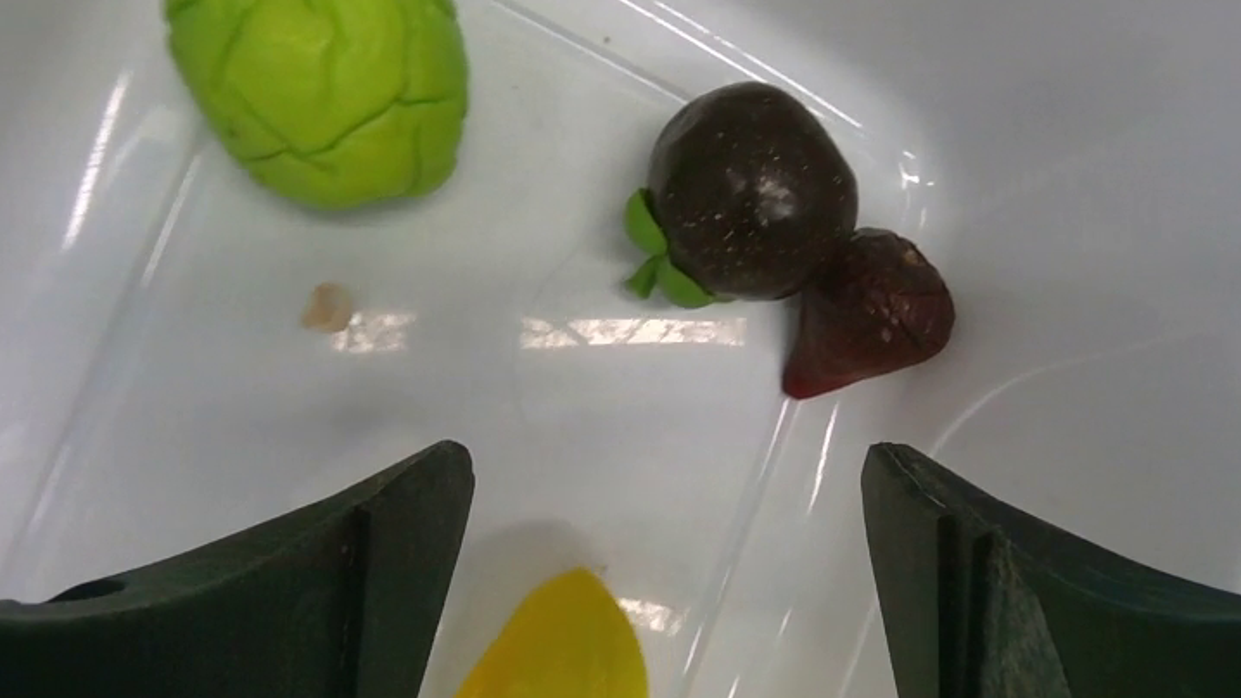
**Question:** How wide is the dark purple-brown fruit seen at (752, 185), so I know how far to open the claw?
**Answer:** roughly 2.3 inches

